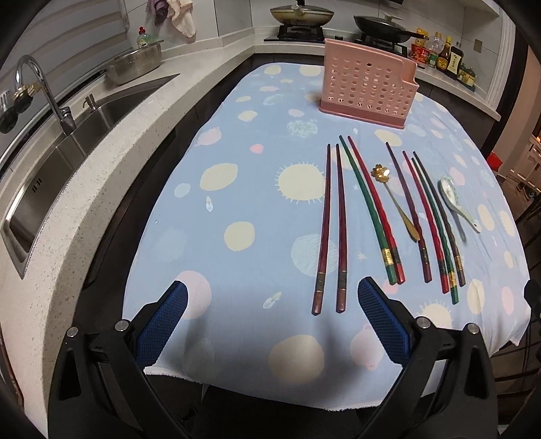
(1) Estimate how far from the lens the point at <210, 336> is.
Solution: About 15.9 cm from the camera.
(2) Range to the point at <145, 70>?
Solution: Somewhere near 51.5 cm.
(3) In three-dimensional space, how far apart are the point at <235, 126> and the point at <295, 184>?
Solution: My estimate is 15.8 cm.
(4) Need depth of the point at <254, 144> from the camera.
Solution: Roughly 29.5 cm.
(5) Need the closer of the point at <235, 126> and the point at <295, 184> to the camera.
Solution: It looks like the point at <295, 184> is nearer.
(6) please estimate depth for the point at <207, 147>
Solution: The depth is 29.6 cm.
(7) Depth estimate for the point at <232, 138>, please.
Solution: Maybe 30.4 cm.
